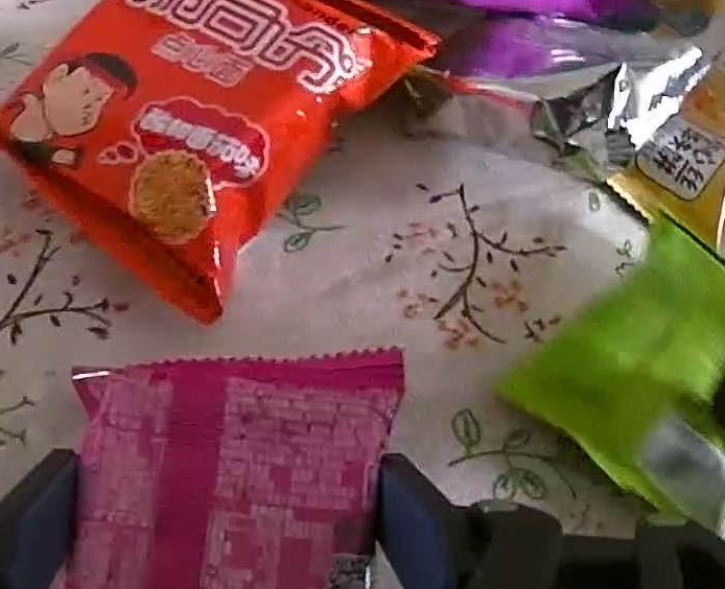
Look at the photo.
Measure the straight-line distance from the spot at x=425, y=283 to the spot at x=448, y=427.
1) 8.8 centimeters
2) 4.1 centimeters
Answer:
2)
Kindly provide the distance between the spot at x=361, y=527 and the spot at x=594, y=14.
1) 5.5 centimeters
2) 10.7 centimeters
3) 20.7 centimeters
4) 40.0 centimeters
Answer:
3)
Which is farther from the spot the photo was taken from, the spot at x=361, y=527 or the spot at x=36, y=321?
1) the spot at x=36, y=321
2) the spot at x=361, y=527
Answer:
1)
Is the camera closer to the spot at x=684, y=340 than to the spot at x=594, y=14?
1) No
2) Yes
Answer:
2)
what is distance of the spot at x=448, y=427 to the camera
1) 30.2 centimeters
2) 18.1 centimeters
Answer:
2)
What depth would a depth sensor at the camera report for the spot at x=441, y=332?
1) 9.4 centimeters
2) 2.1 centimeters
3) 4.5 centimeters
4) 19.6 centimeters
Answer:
4)
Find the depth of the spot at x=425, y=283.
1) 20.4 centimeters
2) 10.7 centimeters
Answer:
1)
